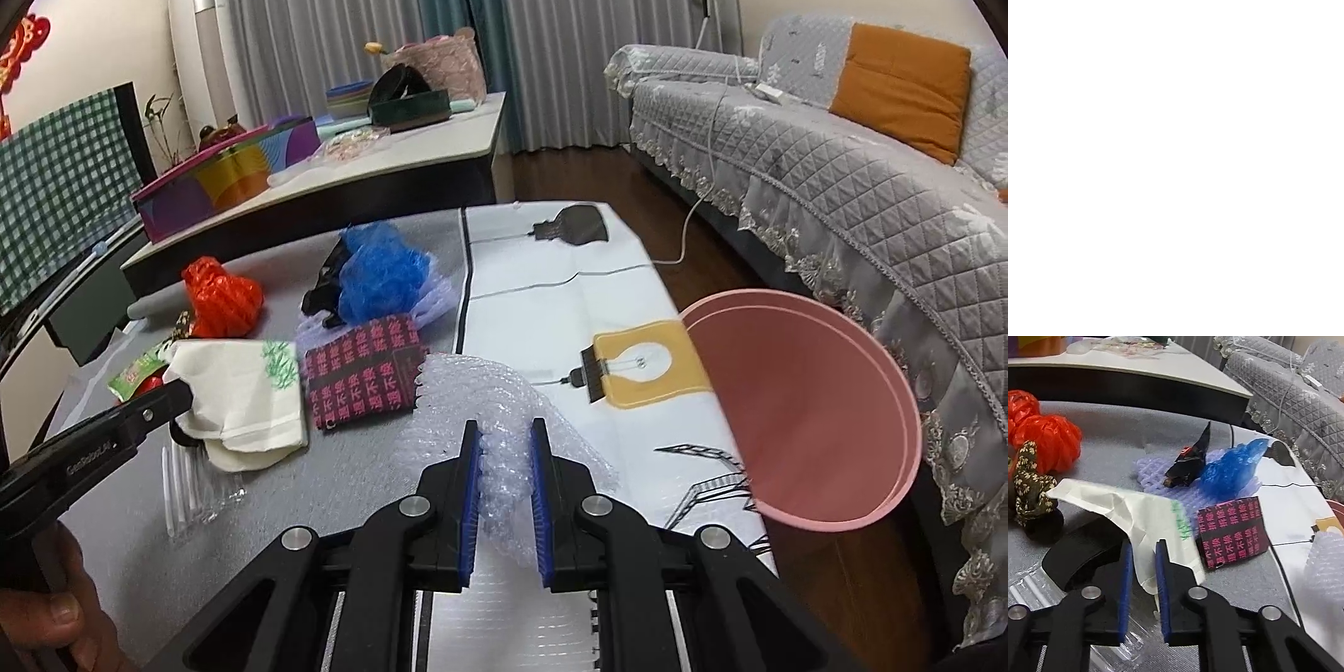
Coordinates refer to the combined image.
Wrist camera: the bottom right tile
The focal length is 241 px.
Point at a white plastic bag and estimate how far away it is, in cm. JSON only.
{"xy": [1145, 513], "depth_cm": 15.5}
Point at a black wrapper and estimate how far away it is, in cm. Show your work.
Location: (1190, 463)
Endpoints: (1182, 450), (1204, 466)
Span in pixels = √((1204 - 1182)² + (466 - 450)²) = 27 px
True span ≈ 2.7 cm
Distance from the camera = focal length · true span / span in pixels = 241 · 2.7 / 27 = 24.1 cm
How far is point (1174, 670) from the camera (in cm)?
12.5
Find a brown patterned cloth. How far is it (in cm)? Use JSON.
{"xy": [1032, 490], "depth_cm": 16.5}
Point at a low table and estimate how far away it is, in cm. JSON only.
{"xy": [1083, 369], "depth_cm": 27.6}
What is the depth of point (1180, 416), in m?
0.312
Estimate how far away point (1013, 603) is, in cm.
13.8
